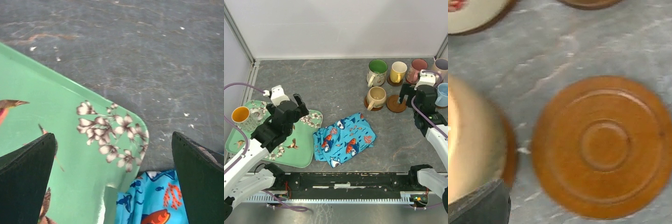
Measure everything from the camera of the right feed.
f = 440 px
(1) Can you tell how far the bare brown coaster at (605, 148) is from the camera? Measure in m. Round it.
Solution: 0.33 m from the camera.
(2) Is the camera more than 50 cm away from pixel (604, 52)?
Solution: No
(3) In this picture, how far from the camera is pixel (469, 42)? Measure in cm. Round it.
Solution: Roughly 39 cm from the viewpoint.
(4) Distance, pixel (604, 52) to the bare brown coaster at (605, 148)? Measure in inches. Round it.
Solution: Around 3 in, point to point.
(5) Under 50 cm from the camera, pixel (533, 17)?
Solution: Yes
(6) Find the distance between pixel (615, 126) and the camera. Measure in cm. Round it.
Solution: Maybe 33 cm.
